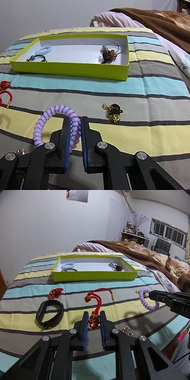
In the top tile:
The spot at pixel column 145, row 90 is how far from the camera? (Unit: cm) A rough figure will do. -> Approximately 21 cm
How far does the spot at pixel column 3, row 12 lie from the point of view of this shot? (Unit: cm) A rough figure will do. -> Approximately 84 cm
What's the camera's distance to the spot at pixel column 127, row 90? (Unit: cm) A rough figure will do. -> Approximately 21 cm
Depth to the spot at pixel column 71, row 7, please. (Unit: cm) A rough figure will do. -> Approximately 110 cm
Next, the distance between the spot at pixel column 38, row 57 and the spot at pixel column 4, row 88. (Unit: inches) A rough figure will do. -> Approximately 5 in
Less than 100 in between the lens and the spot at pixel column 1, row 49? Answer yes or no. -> Yes
